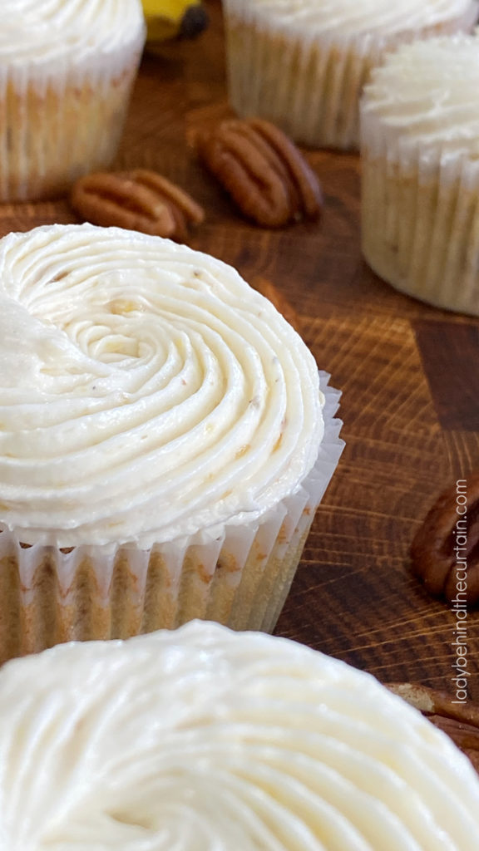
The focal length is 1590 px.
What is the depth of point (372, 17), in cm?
39.6
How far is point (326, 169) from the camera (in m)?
0.414
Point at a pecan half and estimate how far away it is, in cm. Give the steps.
Pixel: (136, 203)
Edge pixels: (71, 190), (203, 216)
Span in the image = √((203 − 71)² + (216 − 190)²) = 135 px
Real span ≈ 3.1 cm
Depth = focal length × real span / span in the image = 1590 × 3.1 / 135 = 36.5 cm
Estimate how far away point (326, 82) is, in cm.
40.6
